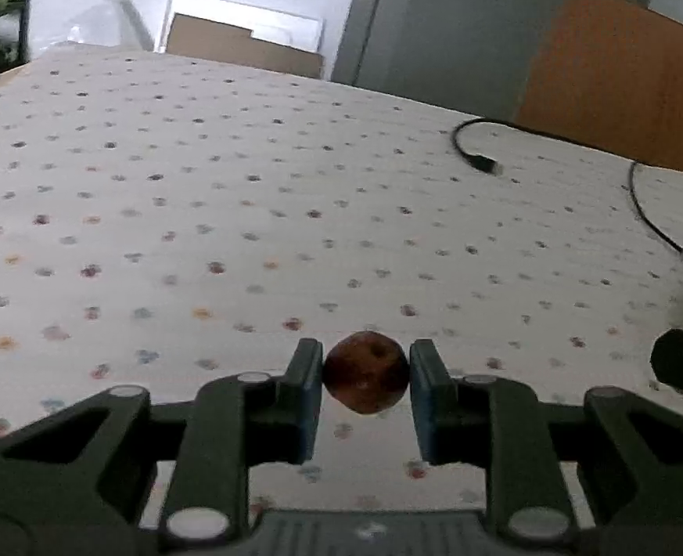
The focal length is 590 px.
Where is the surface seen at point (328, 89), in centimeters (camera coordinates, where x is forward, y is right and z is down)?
(47.4, -1.2, -15.8)

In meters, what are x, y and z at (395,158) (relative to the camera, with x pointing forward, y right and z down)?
(0.391, 0.037, -0.081)

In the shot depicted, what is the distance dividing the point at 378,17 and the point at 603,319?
144.6 cm

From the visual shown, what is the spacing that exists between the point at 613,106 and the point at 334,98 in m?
0.42

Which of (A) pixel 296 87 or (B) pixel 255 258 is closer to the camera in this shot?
(B) pixel 255 258

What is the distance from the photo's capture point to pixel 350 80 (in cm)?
162.9

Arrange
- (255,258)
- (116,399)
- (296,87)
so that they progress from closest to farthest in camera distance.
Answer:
(116,399)
(255,258)
(296,87)

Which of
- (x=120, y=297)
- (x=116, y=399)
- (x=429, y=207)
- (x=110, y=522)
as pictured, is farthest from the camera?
(x=429, y=207)

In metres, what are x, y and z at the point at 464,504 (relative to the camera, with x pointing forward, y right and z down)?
(0.185, 0.041, 0.078)

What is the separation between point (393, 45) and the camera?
61.79 inches

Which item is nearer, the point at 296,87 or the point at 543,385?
the point at 543,385

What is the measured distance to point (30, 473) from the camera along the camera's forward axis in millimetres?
68

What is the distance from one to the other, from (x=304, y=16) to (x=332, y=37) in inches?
4.00

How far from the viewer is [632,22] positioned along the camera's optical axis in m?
0.65

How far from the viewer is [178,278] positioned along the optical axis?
244 millimetres

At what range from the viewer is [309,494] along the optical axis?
177mm

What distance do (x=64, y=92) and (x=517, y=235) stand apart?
31.7 centimetres

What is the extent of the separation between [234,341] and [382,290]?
0.08 m

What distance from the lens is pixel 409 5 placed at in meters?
1.50

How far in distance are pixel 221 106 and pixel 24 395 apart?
274 mm

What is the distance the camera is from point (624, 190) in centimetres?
45.9

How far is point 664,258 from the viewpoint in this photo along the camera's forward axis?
1.211 feet

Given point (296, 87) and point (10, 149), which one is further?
point (296, 87)
